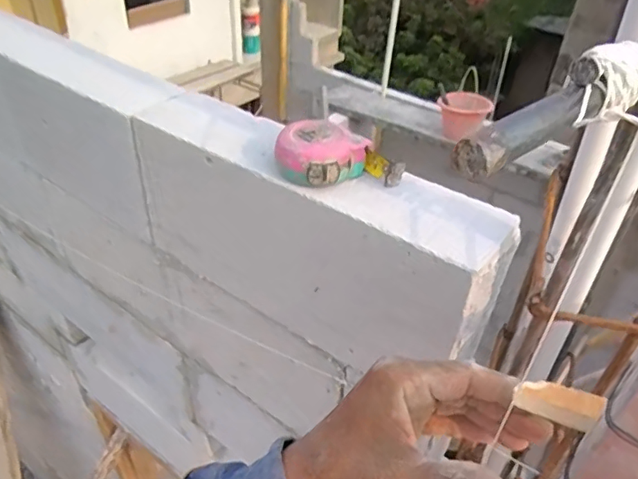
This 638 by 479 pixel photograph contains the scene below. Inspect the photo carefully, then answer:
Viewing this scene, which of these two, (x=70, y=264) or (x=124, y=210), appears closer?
(x=124, y=210)

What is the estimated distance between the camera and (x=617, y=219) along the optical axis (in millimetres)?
392

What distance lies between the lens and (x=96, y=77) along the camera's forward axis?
0.91 meters

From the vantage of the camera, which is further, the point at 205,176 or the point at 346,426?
the point at 205,176

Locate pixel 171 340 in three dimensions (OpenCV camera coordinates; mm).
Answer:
(-240, 165, 869)

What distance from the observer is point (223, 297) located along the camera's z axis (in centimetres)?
69.6

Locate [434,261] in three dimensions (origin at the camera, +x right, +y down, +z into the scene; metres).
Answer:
(0.096, 0.019, 0.444)

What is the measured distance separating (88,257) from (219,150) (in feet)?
1.49

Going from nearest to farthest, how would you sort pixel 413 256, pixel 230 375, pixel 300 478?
pixel 300 478
pixel 413 256
pixel 230 375

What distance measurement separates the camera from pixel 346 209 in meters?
0.48

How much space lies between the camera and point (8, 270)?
52.25 inches

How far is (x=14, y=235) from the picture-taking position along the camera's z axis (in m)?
1.15

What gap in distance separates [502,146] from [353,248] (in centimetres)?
38.3

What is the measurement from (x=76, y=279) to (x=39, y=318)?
18.47 inches

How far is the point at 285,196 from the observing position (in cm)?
52.4

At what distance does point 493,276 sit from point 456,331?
5.7 centimetres

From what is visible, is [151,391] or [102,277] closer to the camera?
[102,277]

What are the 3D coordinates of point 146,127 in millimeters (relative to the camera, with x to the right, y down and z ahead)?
(-197, -128, 609)

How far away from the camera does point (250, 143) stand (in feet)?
1.89

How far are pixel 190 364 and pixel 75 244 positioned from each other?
29.1 centimetres

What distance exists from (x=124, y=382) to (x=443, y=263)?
3.334 feet

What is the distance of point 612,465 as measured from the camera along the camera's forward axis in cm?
21.3

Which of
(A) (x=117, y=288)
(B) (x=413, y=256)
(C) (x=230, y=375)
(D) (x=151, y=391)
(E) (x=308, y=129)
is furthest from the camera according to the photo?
(D) (x=151, y=391)
